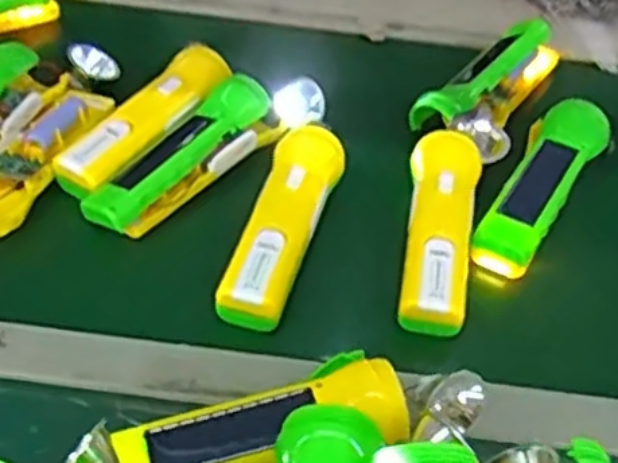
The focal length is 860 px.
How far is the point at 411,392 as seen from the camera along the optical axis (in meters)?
0.51

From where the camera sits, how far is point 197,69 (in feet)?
2.30

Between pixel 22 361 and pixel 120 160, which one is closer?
pixel 22 361

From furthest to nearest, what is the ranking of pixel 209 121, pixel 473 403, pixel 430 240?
pixel 209 121 → pixel 430 240 → pixel 473 403

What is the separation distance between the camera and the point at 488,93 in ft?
2.39

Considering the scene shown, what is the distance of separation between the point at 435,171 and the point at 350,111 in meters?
0.14

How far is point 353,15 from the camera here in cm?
84.3

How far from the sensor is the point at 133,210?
23.64 inches

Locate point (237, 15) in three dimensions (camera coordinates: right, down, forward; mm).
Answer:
(-70, -212, 846)

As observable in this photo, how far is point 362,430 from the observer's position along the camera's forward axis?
41.4 centimetres

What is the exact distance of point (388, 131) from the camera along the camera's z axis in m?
0.74

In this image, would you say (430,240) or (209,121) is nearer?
(430,240)

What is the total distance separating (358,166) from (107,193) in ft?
0.69

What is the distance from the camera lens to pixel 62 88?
70.1 cm

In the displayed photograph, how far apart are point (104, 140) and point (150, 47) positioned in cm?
21.4

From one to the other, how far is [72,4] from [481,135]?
1.356 ft

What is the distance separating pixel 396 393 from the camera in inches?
18.67

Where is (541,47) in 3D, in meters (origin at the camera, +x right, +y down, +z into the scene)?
(0.219, -0.173, 0.805)

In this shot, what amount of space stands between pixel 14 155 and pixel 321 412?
0.34 metres

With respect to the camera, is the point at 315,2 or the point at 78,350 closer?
the point at 78,350

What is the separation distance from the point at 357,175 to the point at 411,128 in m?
0.07

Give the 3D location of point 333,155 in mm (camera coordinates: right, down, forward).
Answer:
(18, -57, 640)

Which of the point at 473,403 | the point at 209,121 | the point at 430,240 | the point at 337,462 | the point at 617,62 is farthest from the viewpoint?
the point at 617,62
